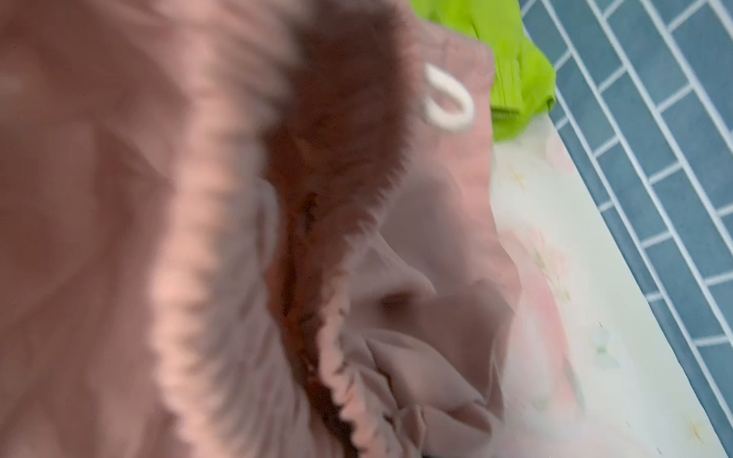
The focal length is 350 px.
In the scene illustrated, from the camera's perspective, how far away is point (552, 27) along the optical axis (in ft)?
1.576

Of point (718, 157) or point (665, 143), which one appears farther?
point (665, 143)

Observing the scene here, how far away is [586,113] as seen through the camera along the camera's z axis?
1.512 feet

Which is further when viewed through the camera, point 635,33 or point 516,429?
point 635,33

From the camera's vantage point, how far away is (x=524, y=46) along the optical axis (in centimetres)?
37.1

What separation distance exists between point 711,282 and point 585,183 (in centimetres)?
18.2

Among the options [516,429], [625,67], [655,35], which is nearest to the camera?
[516,429]

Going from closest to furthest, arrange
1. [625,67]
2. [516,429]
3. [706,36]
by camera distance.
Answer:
[516,429]
[706,36]
[625,67]

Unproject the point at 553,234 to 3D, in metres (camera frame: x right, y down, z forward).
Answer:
(0.214, 0.007, 0.386)

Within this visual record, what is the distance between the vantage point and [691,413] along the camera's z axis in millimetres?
359

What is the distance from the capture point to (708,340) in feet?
1.236

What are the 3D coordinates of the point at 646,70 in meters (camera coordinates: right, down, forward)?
(0.319, -0.168, 0.393)

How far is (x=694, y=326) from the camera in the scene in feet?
1.273

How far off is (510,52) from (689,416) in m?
0.429

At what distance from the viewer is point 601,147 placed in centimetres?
45.1

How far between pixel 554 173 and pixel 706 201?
159mm

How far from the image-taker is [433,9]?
35.9 centimetres

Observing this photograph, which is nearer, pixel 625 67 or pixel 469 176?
pixel 469 176

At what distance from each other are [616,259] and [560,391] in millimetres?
199

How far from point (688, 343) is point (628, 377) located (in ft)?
0.430

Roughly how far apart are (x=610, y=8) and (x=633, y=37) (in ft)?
0.146

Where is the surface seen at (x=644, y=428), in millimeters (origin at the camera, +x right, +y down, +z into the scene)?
(289, 193, 325)

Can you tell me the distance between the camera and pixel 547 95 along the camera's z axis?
386 mm
